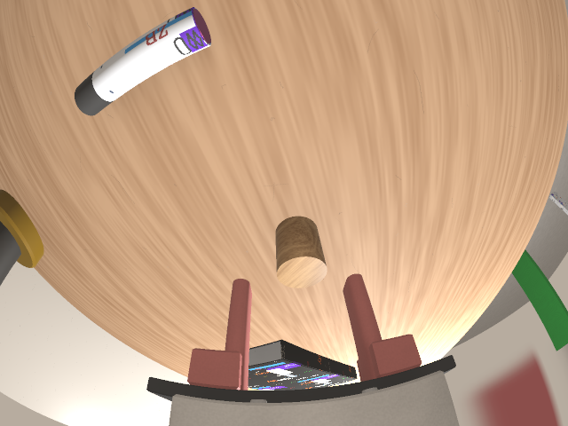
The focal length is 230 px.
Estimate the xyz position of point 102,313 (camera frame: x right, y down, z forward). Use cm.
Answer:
(-23.1, 12.8, 20.7)

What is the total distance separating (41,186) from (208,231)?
0.144 metres

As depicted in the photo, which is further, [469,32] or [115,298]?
[115,298]

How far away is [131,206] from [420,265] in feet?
0.718

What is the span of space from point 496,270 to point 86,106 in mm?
401

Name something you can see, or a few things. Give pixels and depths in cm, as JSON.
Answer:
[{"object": "cylinder", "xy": [299, 253], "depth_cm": 10.5}, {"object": "book", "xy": [294, 368], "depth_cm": 23.8}, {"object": "battery", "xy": [143, 59], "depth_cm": 6.0}]

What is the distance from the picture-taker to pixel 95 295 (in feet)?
0.596

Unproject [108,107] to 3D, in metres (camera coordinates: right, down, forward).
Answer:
(-0.088, -0.053, 0.083)

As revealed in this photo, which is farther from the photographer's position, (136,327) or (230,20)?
(136,327)

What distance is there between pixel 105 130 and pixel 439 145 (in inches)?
7.18

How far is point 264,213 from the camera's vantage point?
0.414ft

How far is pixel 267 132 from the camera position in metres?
0.100

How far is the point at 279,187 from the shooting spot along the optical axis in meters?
0.117

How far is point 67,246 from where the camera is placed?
13.7 centimetres

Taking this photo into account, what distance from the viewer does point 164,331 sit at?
0.222 meters

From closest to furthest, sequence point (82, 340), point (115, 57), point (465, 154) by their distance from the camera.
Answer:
point (115, 57), point (465, 154), point (82, 340)

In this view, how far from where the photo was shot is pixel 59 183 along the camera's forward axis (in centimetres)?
10.2

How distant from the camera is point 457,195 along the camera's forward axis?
0.411 ft
